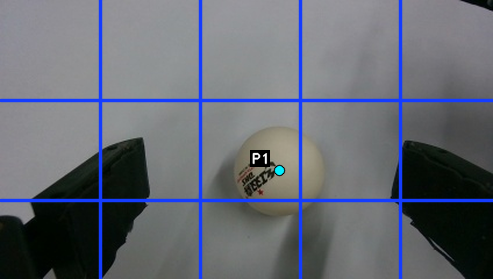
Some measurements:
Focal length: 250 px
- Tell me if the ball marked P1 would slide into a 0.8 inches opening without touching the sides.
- No
